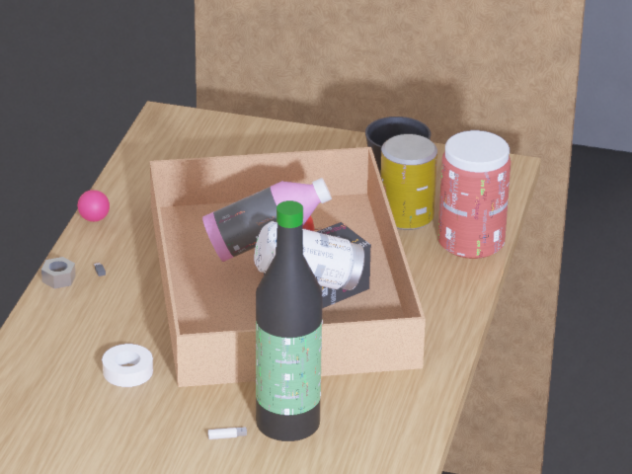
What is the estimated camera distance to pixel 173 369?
2.67m

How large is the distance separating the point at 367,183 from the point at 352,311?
0.28 metres

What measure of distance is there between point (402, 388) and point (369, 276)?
0.680 feet

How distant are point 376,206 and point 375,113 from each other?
54.0cm

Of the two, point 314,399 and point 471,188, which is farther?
point 471,188

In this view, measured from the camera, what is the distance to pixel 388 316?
9.085 ft

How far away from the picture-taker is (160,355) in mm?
2700

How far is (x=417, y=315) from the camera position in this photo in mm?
2674

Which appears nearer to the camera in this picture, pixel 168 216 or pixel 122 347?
pixel 122 347

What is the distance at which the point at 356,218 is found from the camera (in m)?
2.96

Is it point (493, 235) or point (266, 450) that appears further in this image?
point (493, 235)

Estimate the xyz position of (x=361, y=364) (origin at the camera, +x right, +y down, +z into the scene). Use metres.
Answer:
(0.056, 0.155, 2.668)

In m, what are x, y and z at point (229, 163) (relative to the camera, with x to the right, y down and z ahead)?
(-0.116, -0.099, 2.949)

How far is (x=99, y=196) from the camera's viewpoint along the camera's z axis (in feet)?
9.59

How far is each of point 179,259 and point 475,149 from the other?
0.41 meters

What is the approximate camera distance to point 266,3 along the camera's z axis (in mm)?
3392

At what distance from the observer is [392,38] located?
3369 mm
